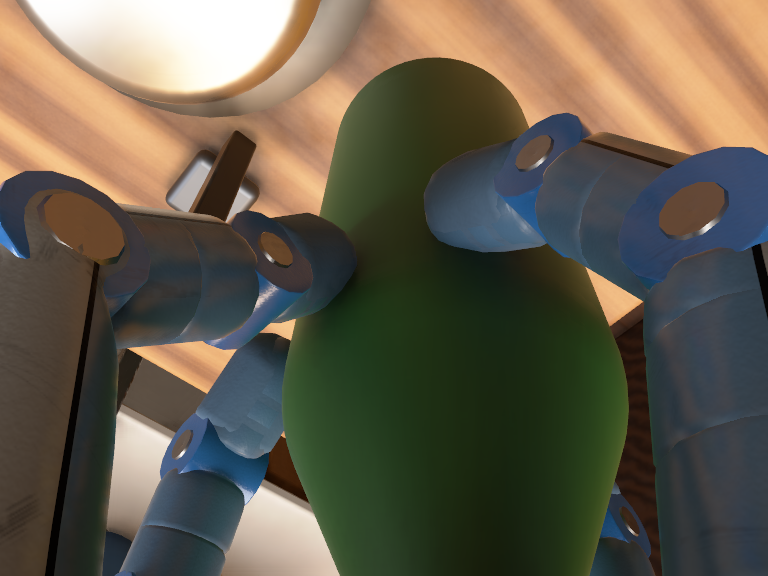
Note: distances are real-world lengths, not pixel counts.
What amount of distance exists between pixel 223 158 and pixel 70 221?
0.994ft

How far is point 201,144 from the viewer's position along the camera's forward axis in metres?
0.403

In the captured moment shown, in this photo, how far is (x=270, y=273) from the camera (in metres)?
0.097

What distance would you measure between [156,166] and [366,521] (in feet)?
1.182

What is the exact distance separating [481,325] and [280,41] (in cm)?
23.1

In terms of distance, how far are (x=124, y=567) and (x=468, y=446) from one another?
0.234ft

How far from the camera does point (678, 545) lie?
0.052m

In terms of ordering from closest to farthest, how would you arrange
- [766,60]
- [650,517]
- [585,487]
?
[585,487] → [766,60] → [650,517]

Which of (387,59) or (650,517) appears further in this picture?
(650,517)

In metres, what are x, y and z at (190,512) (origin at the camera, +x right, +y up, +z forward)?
(-0.036, -0.042, 0.125)

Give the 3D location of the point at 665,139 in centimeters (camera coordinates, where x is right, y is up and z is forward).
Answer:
(16.9, 8.9, 39.9)

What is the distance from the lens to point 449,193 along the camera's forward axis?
4.42 inches

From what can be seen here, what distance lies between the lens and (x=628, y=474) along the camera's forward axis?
1313 millimetres

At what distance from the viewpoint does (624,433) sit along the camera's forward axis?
4.67 inches

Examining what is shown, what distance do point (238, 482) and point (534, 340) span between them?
0.224ft

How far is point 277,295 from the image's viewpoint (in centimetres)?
9.8

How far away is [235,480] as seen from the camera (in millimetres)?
134

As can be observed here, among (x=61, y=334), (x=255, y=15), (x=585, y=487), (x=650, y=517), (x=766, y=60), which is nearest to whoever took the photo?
(x=61, y=334)

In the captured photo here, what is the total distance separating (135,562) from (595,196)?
3.98 inches

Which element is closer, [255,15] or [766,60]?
[255,15]

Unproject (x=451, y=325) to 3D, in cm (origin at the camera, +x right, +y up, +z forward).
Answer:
(1.1, -0.6, 10.6)

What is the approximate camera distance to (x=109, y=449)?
61 millimetres

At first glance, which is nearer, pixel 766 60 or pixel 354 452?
pixel 354 452
